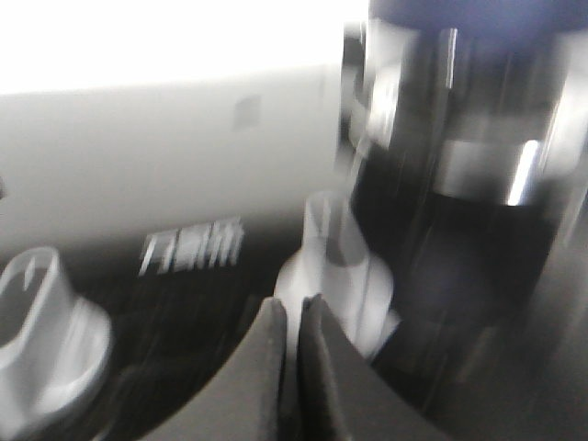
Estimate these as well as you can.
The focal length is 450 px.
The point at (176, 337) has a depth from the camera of 18.7 cm.
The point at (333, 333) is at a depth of 9.3 cm.
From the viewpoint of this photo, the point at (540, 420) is 16.2 cm away.
